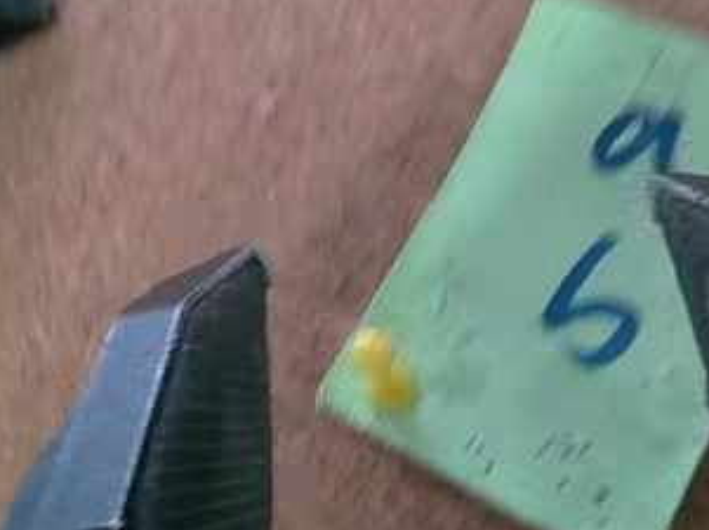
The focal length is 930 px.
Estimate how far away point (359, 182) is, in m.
0.158
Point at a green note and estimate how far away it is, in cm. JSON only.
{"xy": [528, 305], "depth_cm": 14.0}
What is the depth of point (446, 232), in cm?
14.9
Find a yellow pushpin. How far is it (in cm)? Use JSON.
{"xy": [387, 375], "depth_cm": 13.8}
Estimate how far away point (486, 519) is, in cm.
12.7
